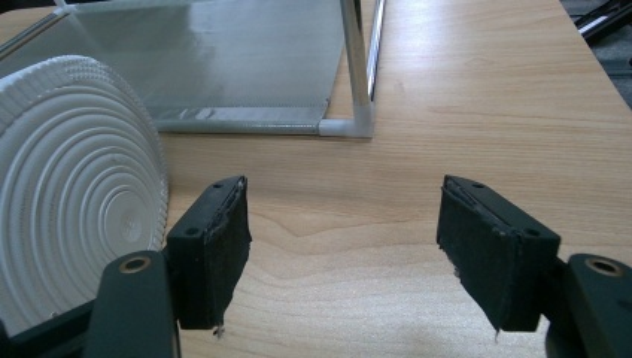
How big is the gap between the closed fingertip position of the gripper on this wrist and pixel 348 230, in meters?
0.068

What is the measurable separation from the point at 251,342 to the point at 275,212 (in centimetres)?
7.1

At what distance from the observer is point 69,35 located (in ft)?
1.367

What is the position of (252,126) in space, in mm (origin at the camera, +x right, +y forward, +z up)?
(-46, 237, 38)

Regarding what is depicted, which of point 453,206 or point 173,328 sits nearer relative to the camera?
point 173,328

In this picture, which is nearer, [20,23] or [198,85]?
[198,85]

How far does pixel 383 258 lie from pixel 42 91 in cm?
16.4

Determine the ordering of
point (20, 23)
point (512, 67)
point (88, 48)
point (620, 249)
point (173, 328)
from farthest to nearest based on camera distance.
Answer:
point (20, 23)
point (88, 48)
point (512, 67)
point (620, 249)
point (173, 328)

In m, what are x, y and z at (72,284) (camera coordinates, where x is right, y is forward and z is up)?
(-0.098, 0.129, -0.042)

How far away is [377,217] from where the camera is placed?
0.179 meters

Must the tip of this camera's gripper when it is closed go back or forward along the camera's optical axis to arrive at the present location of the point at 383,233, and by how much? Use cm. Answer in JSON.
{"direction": "forward", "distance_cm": 5.9}

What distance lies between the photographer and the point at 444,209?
0.096 meters

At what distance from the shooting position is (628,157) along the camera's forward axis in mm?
178

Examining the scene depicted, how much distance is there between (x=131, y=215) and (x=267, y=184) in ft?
0.254

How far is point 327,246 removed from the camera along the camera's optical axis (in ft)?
0.564

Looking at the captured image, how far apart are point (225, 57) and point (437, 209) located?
247mm

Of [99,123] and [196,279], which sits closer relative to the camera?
[196,279]

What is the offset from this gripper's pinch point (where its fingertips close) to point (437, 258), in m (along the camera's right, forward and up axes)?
(0.051, 0.047, -0.033)

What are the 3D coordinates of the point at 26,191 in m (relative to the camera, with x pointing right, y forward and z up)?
(-0.102, 0.113, -0.005)

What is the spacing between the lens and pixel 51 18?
463mm

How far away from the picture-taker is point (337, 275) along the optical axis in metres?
0.161

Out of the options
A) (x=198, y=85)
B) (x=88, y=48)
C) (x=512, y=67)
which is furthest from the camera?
(x=88, y=48)

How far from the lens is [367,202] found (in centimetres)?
18.6

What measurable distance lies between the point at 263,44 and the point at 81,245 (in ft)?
0.815

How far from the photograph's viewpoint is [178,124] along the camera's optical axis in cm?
25.2

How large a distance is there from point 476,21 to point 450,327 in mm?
269

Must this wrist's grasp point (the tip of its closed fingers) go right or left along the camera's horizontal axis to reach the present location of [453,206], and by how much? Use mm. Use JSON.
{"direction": "right", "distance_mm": 30}
